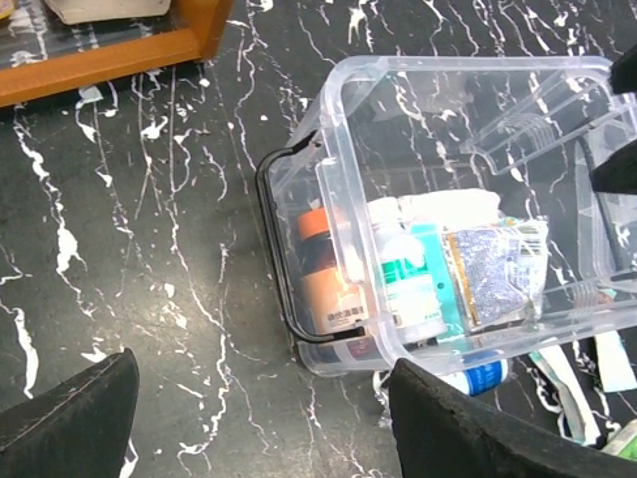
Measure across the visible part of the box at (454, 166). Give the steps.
Physical size ≈ 16.4 cm
Edge pixels: (427, 58), (502, 358)
Size in the image = √((502 − 427)² + (358 − 58)²) = 309 px
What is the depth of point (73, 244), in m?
0.319
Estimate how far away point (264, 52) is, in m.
0.383
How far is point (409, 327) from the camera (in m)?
0.330
